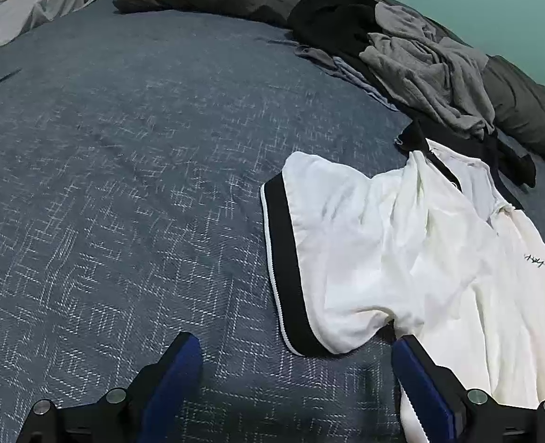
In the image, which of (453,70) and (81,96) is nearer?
(81,96)

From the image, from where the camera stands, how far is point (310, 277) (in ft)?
0.460

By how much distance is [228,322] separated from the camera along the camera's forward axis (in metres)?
0.135

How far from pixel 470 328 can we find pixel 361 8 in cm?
66.8

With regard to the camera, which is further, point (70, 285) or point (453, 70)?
point (453, 70)

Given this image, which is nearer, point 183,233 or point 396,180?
point 183,233

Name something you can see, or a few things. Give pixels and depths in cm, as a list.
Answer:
- blue bedspread [106, 169]: 18.3 cm

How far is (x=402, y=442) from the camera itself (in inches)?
4.29

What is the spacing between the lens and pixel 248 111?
11.01 inches

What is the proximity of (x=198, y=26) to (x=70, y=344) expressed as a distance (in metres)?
0.615

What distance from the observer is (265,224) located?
17.6 centimetres

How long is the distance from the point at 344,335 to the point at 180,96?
27.5 centimetres

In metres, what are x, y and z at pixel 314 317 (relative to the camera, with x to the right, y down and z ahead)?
(0.019, 0.043, 0.126)

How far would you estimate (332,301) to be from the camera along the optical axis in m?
0.135

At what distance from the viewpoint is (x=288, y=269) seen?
0.484 ft

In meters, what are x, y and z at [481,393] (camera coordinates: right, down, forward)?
(0.061, 0.049, 0.058)

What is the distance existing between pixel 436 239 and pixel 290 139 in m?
0.154

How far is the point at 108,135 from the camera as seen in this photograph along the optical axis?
21.0 cm
